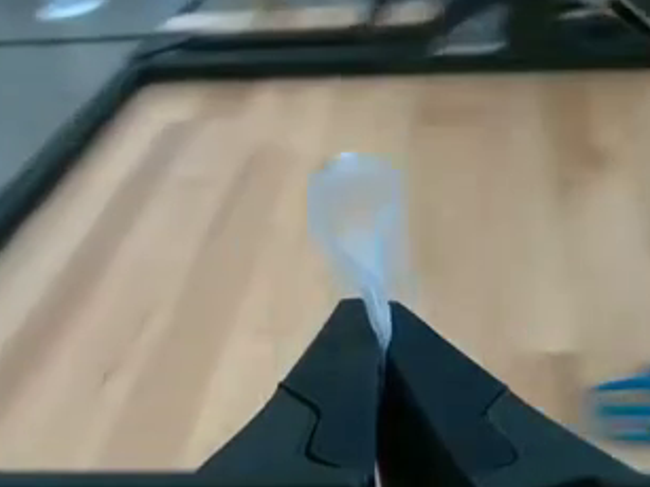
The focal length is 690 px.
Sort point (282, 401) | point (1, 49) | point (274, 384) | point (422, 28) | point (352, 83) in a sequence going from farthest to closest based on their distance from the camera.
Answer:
point (1, 49) > point (422, 28) > point (352, 83) > point (274, 384) > point (282, 401)

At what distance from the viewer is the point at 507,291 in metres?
0.379

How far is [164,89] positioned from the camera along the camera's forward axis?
2.115 feet

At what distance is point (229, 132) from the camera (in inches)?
22.03

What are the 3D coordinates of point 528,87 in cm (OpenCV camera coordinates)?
(16.7, -12.8, 56.3)

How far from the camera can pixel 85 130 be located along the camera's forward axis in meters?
0.569

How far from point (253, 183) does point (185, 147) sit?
0.284 feet

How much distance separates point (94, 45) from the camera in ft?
9.825

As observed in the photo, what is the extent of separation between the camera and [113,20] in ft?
10.612

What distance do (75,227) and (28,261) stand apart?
0.041m

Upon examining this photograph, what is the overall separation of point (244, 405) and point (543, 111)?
1.102ft

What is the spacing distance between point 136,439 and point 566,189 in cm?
30.1

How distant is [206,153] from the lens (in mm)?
539

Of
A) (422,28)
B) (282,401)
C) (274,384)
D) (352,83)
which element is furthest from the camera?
(422,28)

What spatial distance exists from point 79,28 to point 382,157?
309.9cm

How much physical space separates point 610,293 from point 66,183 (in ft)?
1.294

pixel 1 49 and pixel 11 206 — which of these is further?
pixel 1 49

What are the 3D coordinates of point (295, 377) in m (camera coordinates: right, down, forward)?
(-0.003, 0.015, 0.078)

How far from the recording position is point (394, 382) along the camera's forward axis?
8.2cm

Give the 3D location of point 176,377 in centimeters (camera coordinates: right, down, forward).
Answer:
(-7.7, 6.9, 35.6)

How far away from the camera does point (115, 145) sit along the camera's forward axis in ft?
1.859

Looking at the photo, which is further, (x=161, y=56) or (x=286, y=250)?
(x=161, y=56)

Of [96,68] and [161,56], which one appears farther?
[96,68]
